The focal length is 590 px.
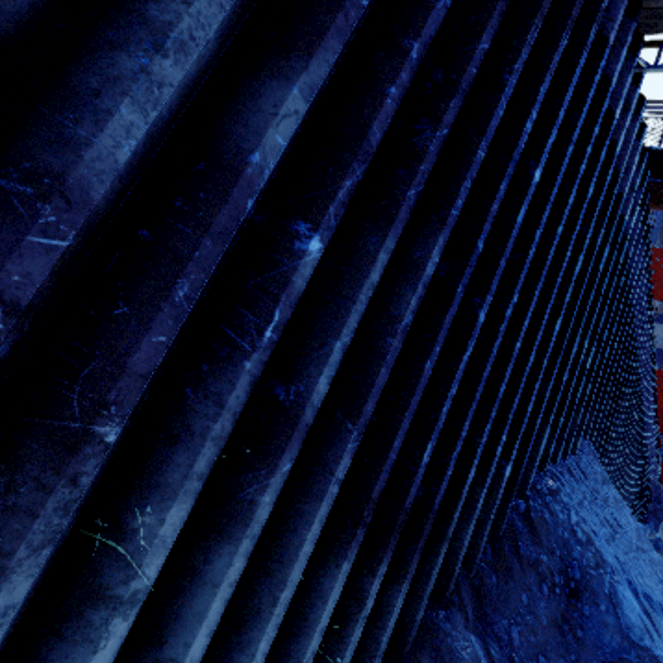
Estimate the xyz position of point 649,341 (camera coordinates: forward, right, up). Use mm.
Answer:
(12717, 7088, -200)

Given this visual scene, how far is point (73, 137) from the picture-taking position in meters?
1.67

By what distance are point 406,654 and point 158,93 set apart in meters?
4.28

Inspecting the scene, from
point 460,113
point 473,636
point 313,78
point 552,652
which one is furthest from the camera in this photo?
point 552,652

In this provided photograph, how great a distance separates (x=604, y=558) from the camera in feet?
21.1

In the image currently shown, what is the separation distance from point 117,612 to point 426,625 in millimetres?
3269

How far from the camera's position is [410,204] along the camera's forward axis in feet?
10.3

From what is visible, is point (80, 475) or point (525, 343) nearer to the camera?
point (80, 475)

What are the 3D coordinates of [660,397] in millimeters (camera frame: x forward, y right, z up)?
(32377, 18571, -3619)

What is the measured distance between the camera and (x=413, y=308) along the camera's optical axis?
11.2ft

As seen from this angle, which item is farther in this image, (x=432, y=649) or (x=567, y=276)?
(x=567, y=276)

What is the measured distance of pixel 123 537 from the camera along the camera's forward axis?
2216 millimetres

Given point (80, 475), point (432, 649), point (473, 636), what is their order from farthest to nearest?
point (473, 636), point (432, 649), point (80, 475)

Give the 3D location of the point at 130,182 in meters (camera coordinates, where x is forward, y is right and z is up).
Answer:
(1.92, -0.64, 0.49)

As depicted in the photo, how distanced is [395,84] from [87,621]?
8.27 ft

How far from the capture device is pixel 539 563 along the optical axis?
236 inches

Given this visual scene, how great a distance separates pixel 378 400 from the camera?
3.62 m

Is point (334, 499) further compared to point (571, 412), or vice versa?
point (571, 412)

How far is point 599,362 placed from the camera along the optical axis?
8.59m

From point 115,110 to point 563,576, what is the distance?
6142 millimetres

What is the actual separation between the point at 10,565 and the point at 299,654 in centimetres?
199

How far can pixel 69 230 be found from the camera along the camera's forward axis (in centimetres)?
169

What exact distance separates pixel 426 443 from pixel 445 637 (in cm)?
181
